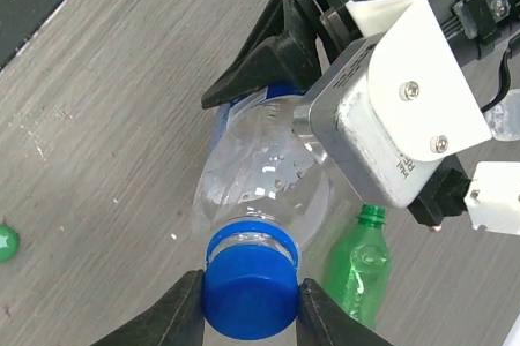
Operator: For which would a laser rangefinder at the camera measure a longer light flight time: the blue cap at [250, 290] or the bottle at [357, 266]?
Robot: the bottle
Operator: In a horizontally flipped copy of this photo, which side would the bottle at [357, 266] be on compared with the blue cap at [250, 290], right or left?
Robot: left
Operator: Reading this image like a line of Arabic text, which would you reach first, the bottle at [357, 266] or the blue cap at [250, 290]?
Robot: the bottle
